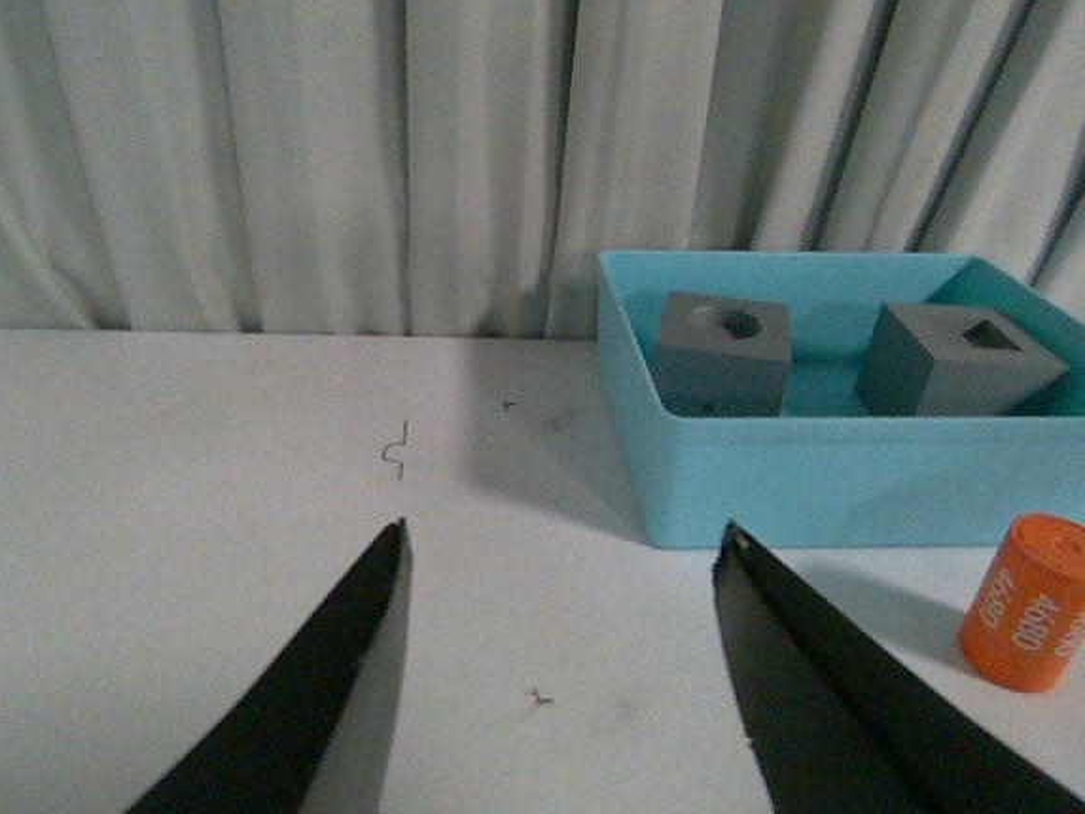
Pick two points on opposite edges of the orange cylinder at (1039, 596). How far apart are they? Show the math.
Real span ≈ 9.0 cm
Edges: (997, 683), (1076, 523)
Apparent span = √((1076 − 997)² + (683 − 523)²) = 178 px
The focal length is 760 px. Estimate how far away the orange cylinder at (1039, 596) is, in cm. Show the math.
Depth = focal length × real span ÷ apparent span = 760 × 9.0 ÷ 178 = 38.4 cm
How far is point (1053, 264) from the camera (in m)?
0.651
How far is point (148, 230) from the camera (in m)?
0.610
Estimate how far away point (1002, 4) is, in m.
0.521
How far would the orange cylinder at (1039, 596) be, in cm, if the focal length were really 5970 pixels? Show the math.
Depth = focal length × real span ÷ apparent span = 5970 × 9.0 ÷ 178 = 301.9 cm
